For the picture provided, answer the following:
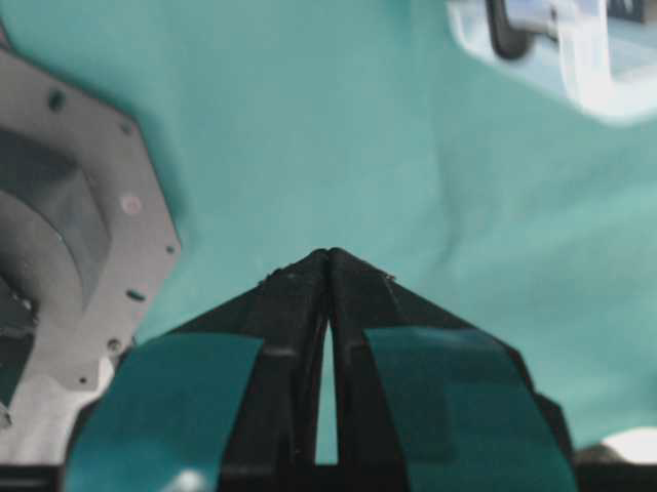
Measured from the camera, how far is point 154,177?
1.358ft

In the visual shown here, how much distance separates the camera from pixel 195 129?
1.362 feet

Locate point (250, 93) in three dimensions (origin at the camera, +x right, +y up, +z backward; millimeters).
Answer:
(-42, 93, -412)

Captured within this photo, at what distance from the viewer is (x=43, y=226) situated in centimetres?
35.2

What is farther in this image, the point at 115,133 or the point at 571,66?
the point at 115,133

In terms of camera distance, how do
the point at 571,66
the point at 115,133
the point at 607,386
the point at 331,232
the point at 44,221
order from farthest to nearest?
the point at 331,232 > the point at 115,133 > the point at 44,221 > the point at 571,66 > the point at 607,386

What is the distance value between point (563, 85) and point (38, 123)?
11.32 inches

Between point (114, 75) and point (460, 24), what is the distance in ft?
0.71

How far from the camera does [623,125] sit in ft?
1.52

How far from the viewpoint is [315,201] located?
449 millimetres

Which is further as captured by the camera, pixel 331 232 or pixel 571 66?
pixel 331 232

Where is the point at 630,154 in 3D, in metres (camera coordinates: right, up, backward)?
(0.228, 0.064, -0.474)

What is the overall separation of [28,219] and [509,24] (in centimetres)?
27.3

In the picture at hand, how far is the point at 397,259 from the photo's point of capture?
47.8cm

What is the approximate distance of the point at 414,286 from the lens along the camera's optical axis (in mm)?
489

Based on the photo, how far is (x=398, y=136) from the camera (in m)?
0.44

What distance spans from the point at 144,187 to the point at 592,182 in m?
0.32

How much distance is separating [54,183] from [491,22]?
268 mm

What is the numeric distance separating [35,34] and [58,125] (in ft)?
0.18

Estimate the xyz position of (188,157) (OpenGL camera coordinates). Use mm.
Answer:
(-83, 54, -421)

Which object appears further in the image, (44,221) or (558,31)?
(44,221)

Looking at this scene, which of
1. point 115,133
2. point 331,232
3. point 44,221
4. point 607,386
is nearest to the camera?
point 607,386

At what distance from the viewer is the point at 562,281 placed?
51.1 cm
